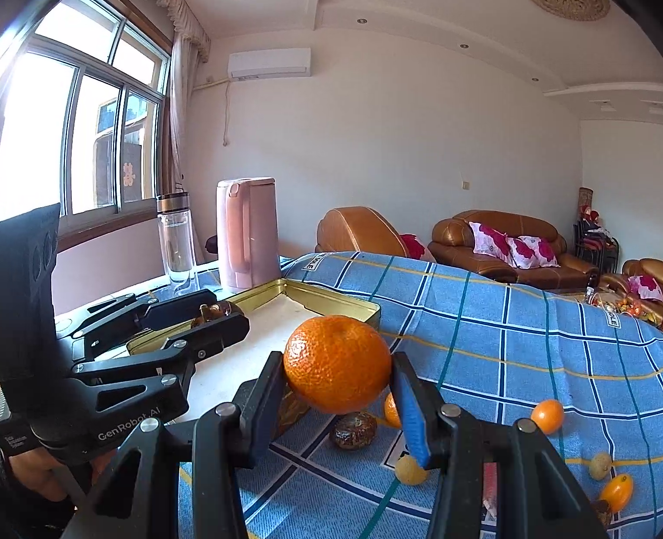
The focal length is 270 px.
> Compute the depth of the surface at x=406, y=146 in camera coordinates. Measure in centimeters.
244.0 centimeters.
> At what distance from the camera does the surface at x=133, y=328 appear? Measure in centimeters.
14.3 centimeters.
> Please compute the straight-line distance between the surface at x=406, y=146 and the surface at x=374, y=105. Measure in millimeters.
531 millimeters.
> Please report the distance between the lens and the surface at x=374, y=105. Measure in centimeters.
228.2 centimeters.
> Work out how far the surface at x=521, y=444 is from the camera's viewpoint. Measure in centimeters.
4.9 centimeters.
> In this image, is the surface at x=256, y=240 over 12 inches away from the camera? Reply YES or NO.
YES.
